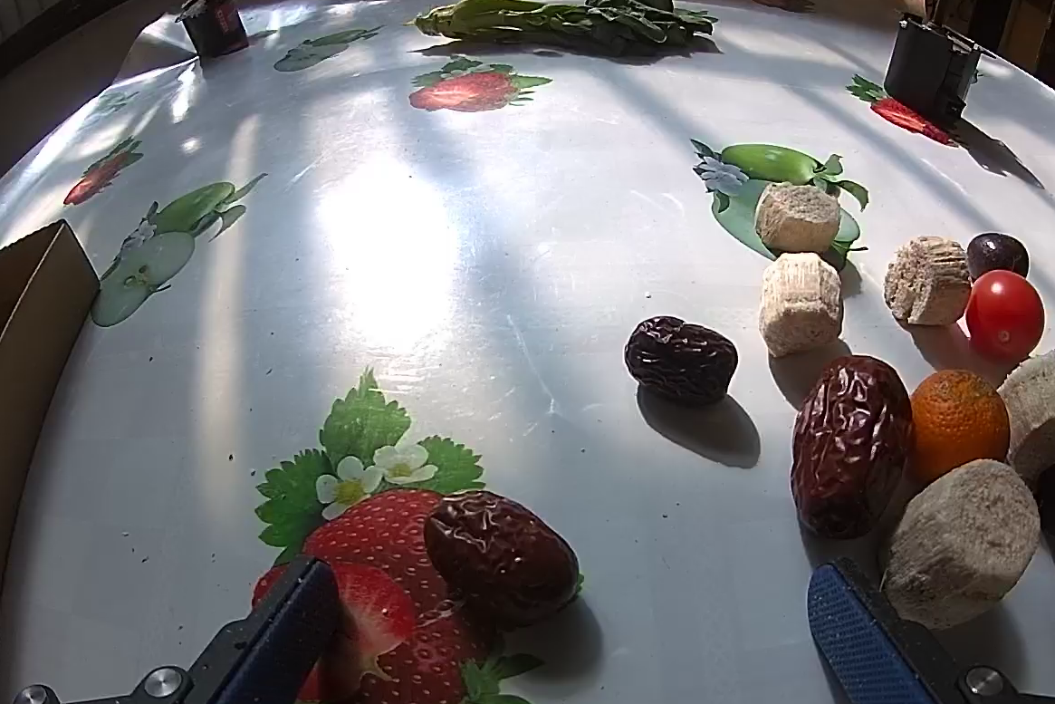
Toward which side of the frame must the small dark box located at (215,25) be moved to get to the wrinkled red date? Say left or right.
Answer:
right
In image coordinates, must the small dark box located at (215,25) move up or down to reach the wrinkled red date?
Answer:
down
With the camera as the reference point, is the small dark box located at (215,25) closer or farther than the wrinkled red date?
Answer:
farther
